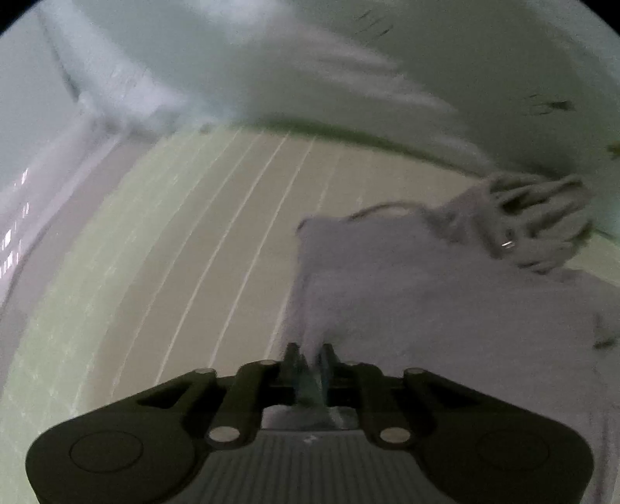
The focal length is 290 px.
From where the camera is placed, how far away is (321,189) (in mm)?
292

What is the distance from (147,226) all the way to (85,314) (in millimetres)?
115

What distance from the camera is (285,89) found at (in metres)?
0.302

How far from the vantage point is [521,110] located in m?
0.210

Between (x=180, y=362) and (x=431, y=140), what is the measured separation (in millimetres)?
350

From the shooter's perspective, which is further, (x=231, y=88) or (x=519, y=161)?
(x=231, y=88)

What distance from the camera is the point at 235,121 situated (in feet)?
1.224

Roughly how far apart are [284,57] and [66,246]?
1.140 ft

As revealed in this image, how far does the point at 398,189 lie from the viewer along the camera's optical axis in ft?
0.960

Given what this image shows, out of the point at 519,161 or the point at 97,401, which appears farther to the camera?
the point at 519,161

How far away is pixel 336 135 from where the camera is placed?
35.1cm

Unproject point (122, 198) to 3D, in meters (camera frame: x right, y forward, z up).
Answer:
(-0.239, 0.301, 0.095)

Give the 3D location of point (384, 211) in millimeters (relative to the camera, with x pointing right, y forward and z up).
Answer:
(74, 274, 62)

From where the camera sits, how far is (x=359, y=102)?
0.290 metres

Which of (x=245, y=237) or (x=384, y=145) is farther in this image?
(x=384, y=145)

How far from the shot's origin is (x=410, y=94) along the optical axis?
0.260m

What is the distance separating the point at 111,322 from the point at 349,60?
1.158ft
